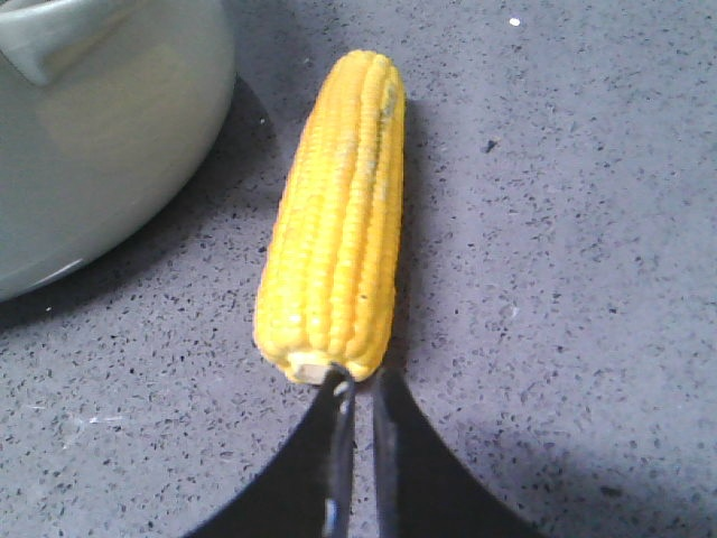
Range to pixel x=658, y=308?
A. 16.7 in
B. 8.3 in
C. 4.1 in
B. 8.3 in
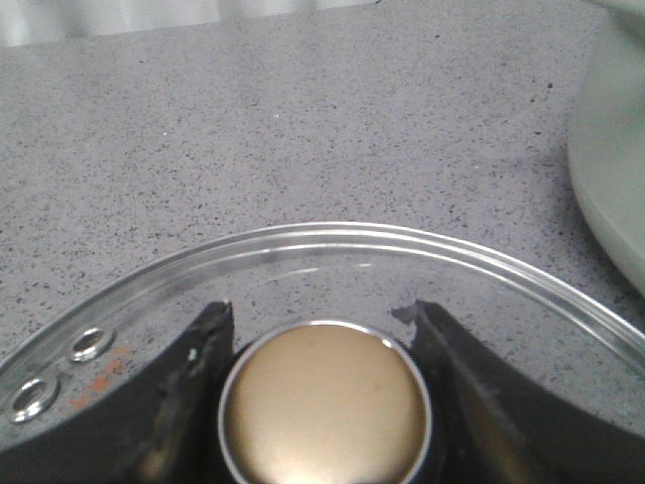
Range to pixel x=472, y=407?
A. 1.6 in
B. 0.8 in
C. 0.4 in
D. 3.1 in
D. 3.1 in
